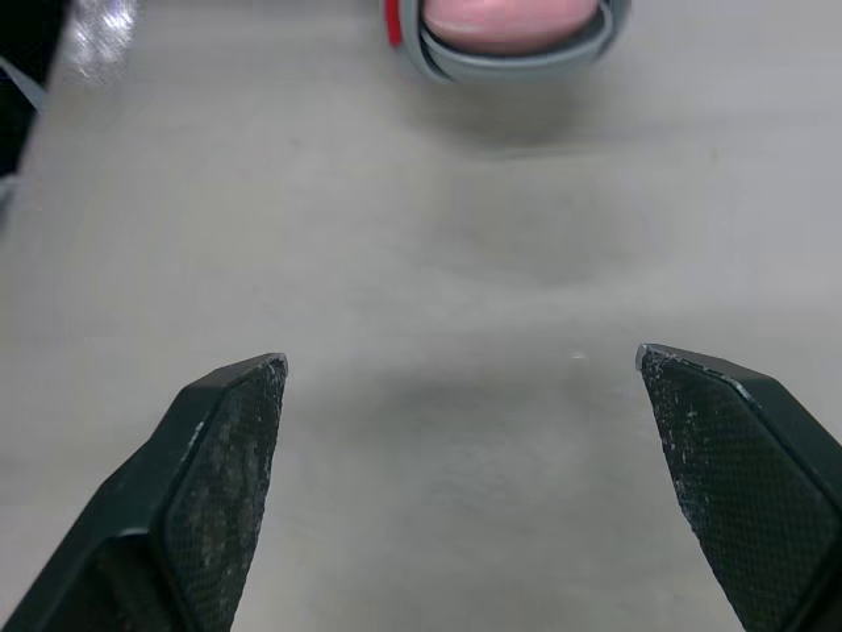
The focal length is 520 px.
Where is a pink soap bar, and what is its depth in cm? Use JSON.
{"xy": [495, 26], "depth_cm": 12.7}
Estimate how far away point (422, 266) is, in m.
0.16
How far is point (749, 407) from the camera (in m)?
0.07
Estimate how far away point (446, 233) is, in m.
0.17
